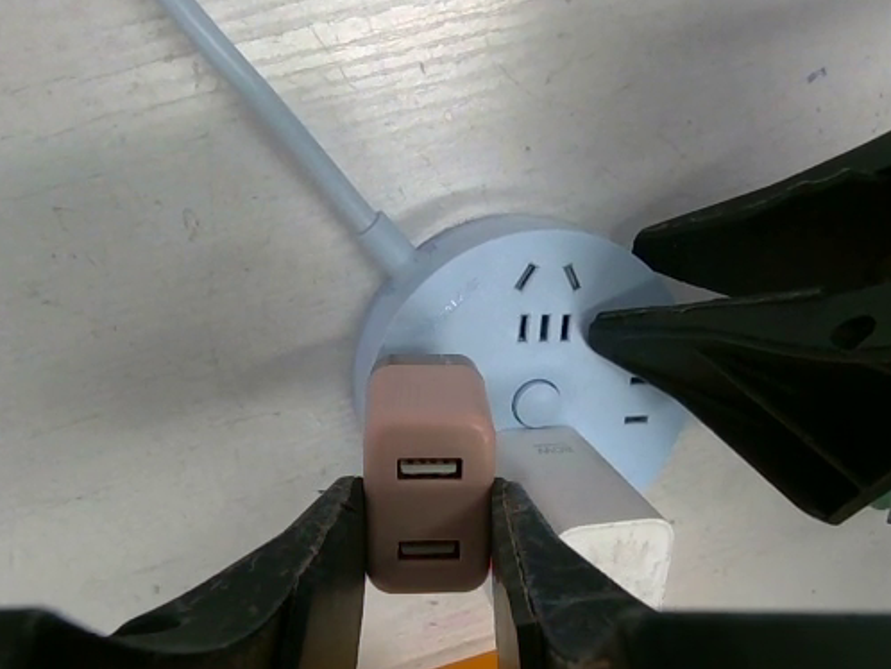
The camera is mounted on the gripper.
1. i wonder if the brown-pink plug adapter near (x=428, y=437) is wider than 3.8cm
No
